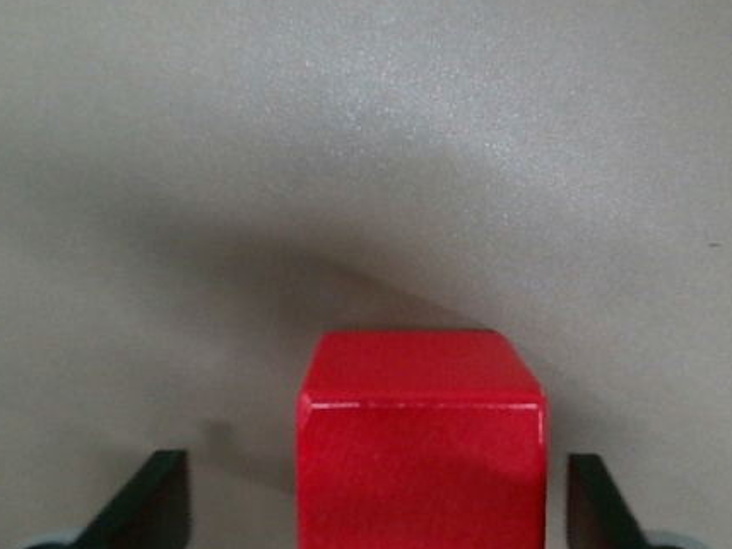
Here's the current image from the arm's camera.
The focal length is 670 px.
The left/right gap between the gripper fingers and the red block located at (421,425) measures 1 cm to the right.
